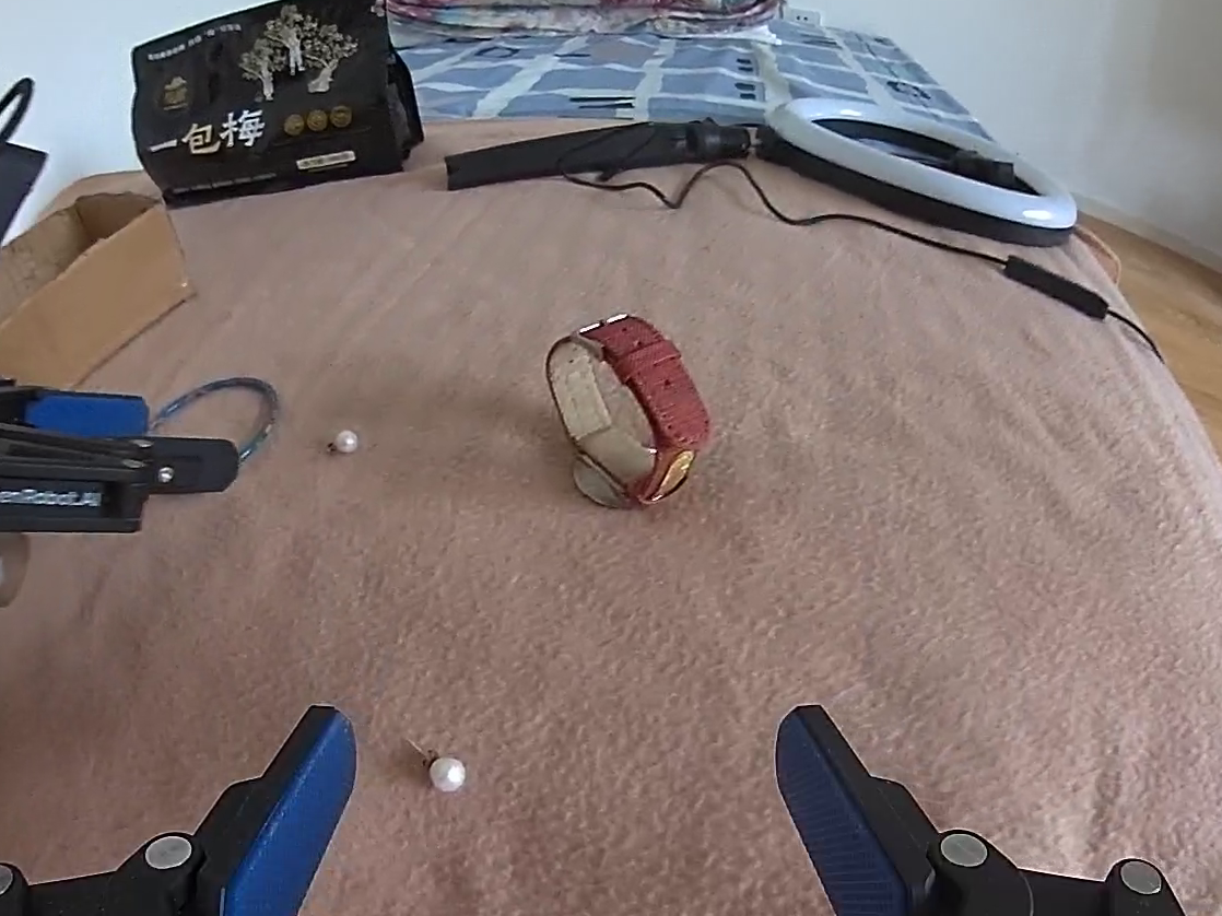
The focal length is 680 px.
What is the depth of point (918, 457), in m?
0.218
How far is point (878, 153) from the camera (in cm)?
34.3
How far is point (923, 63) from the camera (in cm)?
105.6
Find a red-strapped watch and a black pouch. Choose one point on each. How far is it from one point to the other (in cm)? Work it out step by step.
Red-strapped watch: at (619, 472), depth ≈ 21.4 cm
Black pouch: at (291, 92), depth ≈ 38.6 cm
Offset in the image plane ≈ 37.4 cm
Depth offset = 38.6 - 21.4 = 17.2 cm
Straight-line distance = sqrt(offset in the image plane^2 + depth offset^2) = sqrt(37.4^2 + 17.2^2) = 41.2 cm
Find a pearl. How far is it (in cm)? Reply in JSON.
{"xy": [448, 773], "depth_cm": 15.7}
